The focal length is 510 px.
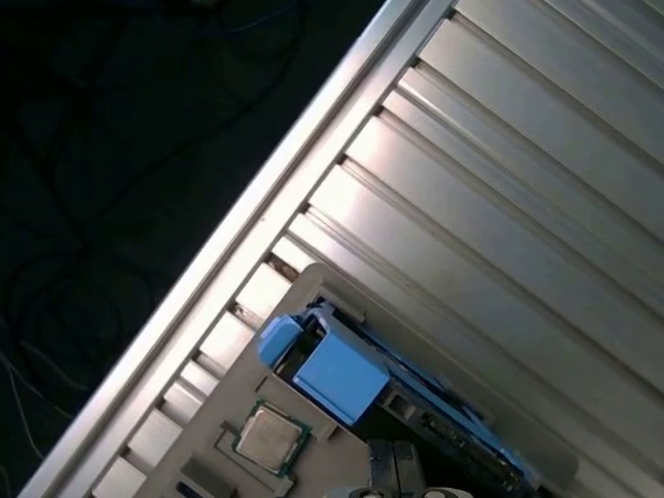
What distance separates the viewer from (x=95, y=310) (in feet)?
3.865

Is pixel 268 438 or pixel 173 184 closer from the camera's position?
pixel 268 438

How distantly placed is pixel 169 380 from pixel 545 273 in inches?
10.11

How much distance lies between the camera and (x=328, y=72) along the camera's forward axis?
1.158 metres

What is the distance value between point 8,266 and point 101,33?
0.576 metres

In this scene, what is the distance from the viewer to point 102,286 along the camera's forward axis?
3.857ft

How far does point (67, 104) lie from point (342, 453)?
115.2 centimetres

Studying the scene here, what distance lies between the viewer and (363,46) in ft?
1.096

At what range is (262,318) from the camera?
1.094 ft

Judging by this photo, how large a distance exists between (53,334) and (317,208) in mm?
1090

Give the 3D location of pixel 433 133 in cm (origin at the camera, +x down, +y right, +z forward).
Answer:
(-7.5, 6.6, 33.1)

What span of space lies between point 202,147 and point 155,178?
0.128 m

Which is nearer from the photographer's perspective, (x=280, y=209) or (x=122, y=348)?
(x=280, y=209)

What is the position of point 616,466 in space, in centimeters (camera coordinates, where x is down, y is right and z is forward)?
(14.3, 18.6, 31.4)

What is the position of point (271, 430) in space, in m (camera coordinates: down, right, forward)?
(0.112, -0.037, 0.309)

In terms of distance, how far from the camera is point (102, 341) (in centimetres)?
117.7

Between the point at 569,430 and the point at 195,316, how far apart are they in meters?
0.257

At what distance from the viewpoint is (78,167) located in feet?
3.873

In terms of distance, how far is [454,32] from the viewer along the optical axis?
1.092 feet

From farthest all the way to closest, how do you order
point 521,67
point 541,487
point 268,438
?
point 521,67 → point 268,438 → point 541,487

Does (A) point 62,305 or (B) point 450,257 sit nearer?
(B) point 450,257

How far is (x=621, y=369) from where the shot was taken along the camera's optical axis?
1.041 feet

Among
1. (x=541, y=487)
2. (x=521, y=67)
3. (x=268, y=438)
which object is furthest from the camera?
(x=521, y=67)
